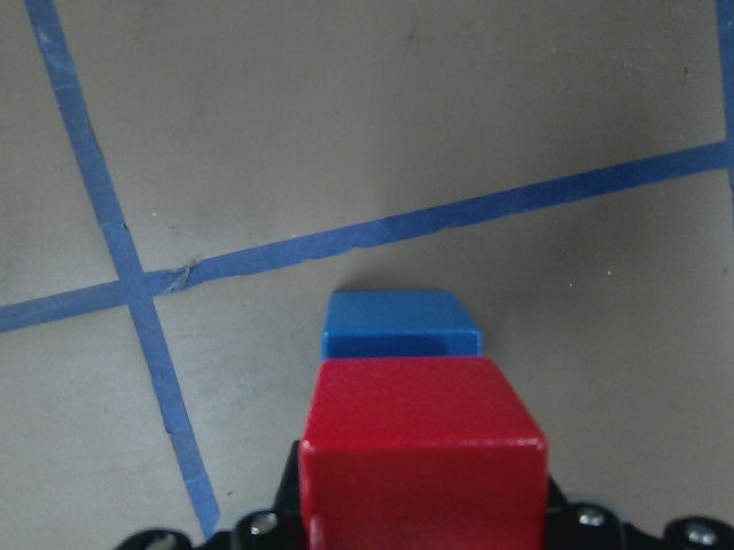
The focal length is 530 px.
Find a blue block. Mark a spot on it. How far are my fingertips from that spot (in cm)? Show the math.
Where the fingertips would meet: pixel (408, 466), depth ≈ 16.0 cm
Blue block: pixel (396, 324), depth ≈ 16.7 cm
Ahead = object depth - fingertip depth = 16.7 - 16.0 = 0.7 cm
Right of the fingertips ≈ -0.3 cm
Down from the fingertips ≈ -4.2 cm
Straight-line distance = √(ahead² + right² + down²) = √(0.7² + (-0.3)² + (-4.2)²) = 4.3 cm
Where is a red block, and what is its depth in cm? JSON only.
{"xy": [419, 453], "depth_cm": 11.3}
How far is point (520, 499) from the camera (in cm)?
11.4
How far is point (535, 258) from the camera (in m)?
0.206
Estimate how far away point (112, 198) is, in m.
0.198
